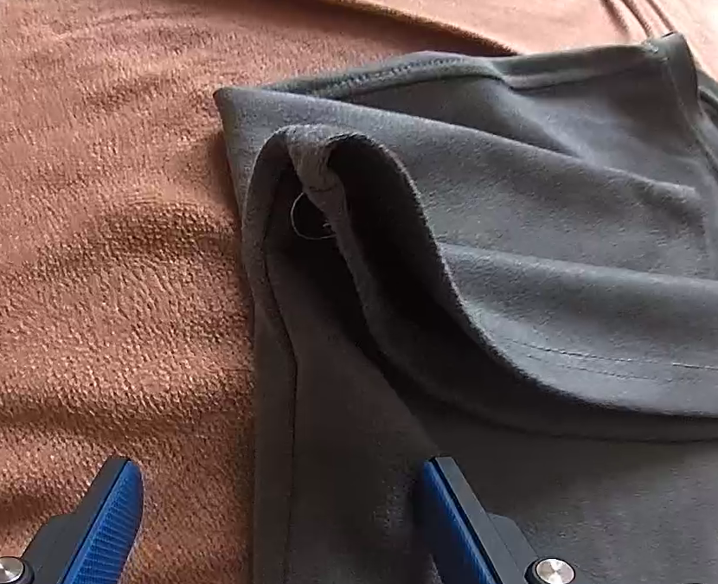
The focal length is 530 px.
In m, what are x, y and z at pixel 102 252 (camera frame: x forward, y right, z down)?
(0.145, -0.076, -0.013)

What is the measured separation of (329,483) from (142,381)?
0.184ft

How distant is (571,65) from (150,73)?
0.576ft

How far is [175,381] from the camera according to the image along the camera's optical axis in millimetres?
133

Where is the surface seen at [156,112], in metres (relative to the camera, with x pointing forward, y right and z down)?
(0.170, -0.069, -0.065)

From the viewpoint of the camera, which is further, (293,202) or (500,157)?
(500,157)

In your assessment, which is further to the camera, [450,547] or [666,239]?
[666,239]

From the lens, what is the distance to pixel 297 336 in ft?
0.444

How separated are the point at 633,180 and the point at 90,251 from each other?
19.6cm

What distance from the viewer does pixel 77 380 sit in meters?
0.127

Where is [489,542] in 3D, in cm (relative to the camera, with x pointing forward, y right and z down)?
(8.7, 2.5, 4.5)

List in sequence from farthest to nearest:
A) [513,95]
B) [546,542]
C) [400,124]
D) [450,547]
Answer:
[513,95] > [400,124] > [546,542] > [450,547]

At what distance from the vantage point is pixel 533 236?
170 mm

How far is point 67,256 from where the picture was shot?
14.2cm

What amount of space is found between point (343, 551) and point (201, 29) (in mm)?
196

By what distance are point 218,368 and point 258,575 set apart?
5.6cm

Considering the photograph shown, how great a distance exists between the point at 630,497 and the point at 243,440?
0.117 meters

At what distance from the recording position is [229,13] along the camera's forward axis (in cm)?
20.0

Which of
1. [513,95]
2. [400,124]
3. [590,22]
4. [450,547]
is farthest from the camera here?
[590,22]

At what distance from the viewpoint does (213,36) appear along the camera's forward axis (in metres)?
0.192

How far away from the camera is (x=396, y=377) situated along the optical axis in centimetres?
13.9

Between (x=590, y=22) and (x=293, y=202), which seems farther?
(x=590, y=22)

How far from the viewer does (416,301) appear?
0.137 m
